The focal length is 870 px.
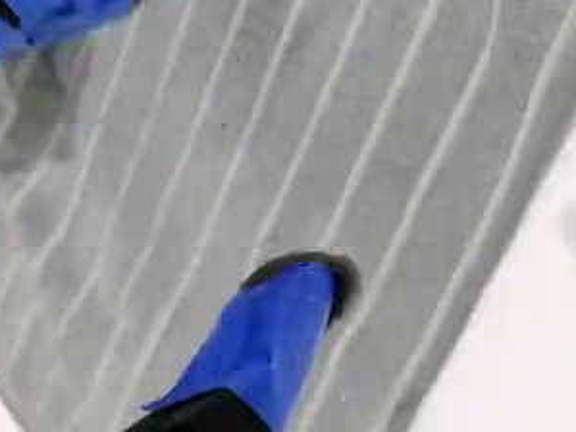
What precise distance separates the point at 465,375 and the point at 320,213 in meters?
0.075

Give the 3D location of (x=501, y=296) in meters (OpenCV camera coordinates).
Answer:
(0.063, 0.024, 0.252)

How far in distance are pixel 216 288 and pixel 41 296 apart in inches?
4.64

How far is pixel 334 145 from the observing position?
0.292 meters

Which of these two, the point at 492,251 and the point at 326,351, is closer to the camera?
the point at 492,251

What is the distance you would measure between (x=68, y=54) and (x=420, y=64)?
19.4 cm

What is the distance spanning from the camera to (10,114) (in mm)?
433

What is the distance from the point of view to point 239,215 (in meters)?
0.326

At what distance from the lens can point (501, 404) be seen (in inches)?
9.96

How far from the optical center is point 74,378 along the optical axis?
15.67 inches

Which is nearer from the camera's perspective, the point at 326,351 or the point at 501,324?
the point at 501,324

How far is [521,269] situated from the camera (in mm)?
247

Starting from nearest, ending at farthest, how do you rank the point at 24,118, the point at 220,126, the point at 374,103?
the point at 374,103 → the point at 220,126 → the point at 24,118

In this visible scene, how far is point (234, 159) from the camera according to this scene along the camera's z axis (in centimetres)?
32.7

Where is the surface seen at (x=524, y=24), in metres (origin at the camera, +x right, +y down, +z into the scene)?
(0.066, -0.054, 0.237)

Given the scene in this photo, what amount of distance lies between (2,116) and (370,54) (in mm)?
228

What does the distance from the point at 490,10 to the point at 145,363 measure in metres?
0.203

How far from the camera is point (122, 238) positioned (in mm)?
374

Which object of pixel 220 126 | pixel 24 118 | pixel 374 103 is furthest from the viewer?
pixel 24 118

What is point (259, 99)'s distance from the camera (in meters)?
0.316

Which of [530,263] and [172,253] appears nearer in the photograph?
[530,263]

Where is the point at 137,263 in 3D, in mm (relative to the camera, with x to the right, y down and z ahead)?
(-61, 19, 367)

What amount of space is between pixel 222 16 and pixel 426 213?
4.62 inches
